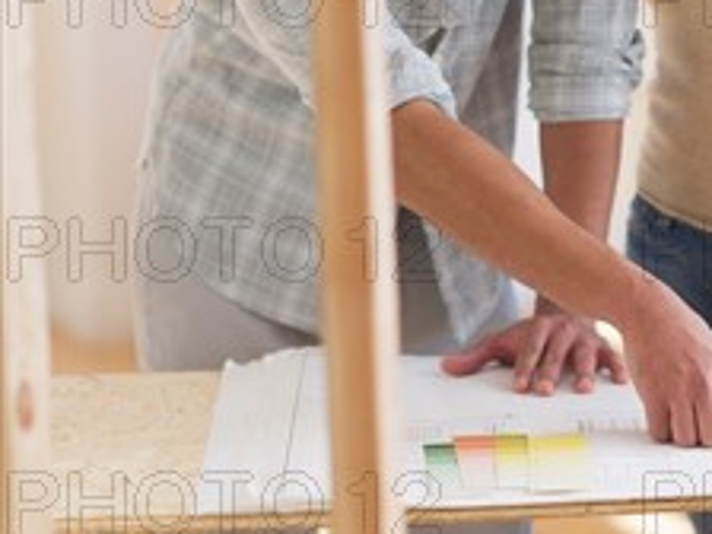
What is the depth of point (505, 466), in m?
4.492
